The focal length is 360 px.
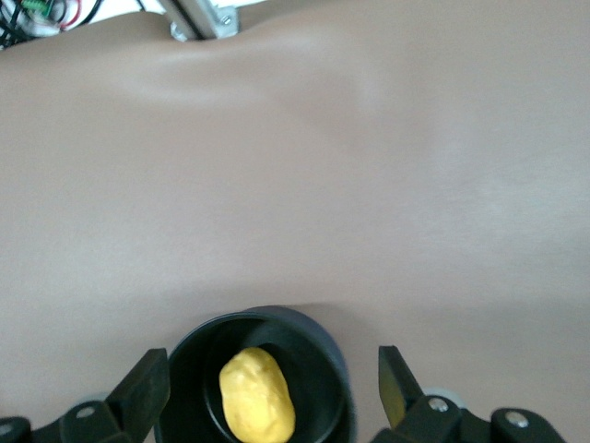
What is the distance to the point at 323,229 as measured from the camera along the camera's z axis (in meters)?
0.378

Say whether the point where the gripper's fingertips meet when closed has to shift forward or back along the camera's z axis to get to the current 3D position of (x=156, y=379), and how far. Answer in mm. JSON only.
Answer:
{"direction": "back", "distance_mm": 28}

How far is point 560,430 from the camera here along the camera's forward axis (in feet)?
1.069

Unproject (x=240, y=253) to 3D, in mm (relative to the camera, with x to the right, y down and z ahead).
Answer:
(-62, 33, 390)

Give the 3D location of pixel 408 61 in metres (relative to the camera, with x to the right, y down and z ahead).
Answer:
(0.120, -0.174, 0.382)

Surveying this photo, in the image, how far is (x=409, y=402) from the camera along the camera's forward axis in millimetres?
111

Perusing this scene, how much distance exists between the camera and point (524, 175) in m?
0.353

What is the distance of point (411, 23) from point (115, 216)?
399mm

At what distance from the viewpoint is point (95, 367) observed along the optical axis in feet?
1.326

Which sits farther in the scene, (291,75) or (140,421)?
(291,75)

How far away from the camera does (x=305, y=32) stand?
0.402 m

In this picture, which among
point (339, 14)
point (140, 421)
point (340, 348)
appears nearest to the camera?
point (140, 421)

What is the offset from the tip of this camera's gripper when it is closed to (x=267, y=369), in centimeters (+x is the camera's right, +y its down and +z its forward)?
(-1.7, 7.7, 16.9)

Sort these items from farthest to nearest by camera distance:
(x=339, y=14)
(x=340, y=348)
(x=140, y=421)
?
(x=339, y=14) → (x=340, y=348) → (x=140, y=421)

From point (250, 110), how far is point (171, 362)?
0.271 m

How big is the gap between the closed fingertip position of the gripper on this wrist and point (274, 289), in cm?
21.7

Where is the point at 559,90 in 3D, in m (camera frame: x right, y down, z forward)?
(0.263, -0.133, 0.355)

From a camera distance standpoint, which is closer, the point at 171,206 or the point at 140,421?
the point at 140,421

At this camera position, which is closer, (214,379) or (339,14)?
(214,379)

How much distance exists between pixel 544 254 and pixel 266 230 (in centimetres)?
27.7

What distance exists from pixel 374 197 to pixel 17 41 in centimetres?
49.4

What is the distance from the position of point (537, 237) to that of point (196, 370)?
1.183 feet

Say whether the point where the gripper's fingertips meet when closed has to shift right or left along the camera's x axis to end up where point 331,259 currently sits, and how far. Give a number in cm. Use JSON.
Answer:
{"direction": "right", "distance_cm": 4.7}

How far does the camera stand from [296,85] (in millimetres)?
398

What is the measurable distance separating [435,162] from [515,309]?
6.43 inches

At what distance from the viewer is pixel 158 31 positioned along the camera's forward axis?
0.425 meters

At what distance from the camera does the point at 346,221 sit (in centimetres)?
37.6
